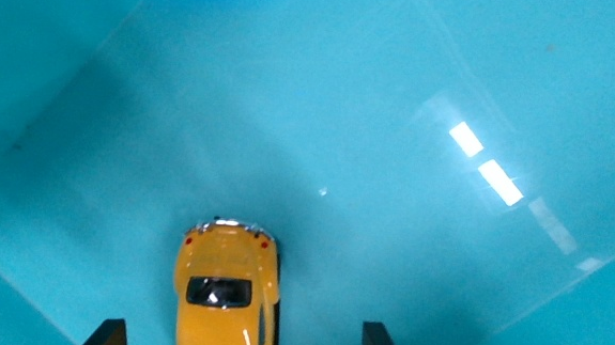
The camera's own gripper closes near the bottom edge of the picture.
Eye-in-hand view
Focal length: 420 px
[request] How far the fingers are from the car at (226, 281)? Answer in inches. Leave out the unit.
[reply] 0.9
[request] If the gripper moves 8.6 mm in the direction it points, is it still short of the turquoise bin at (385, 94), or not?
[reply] Yes
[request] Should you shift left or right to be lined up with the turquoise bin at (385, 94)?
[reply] right
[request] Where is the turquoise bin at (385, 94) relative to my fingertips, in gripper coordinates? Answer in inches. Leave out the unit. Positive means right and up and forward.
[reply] (2.2, 3.7, 0.7)
